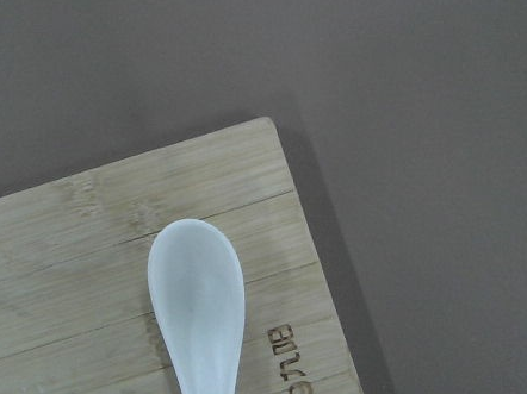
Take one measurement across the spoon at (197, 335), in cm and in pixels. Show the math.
Actual size ≈ 3.0 cm
Edge pixels: (163, 335), (242, 335)
Apparent size = 242 − 163 = 79 px
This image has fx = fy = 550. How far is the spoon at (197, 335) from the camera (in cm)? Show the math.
Depth = focal length × actual size ÷ apparent size = 550 × 3.0 ÷ 79 = 20.9 cm
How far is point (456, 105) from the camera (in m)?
0.247
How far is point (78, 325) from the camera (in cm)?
22.6
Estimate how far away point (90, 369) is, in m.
0.224
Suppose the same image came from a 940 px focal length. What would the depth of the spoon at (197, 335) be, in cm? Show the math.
Depth = focal length × actual size ÷ apparent size = 940 × 3.0 ÷ 79 = 35.7 cm
